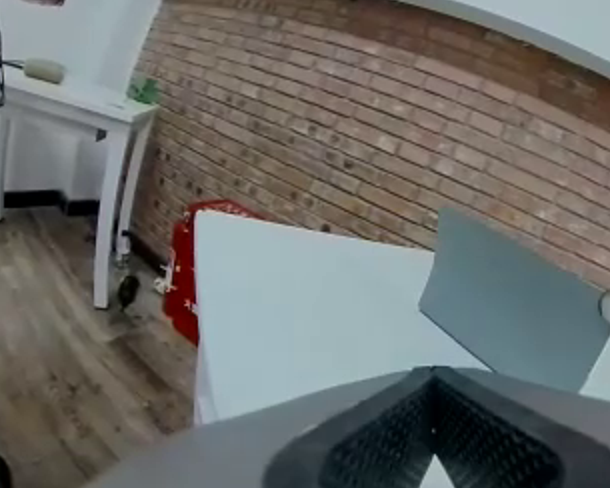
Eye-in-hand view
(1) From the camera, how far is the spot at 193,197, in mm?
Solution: It's roughly 1411 millimetres from the lens.
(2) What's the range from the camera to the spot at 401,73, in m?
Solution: I'd estimate 0.866 metres.
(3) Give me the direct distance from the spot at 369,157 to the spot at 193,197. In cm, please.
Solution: About 84.1 centimetres, straight-line.
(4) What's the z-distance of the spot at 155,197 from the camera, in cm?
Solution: I'd estimate 156.5 centimetres.
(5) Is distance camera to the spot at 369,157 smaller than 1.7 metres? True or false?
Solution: true
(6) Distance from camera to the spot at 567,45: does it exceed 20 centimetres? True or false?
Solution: true
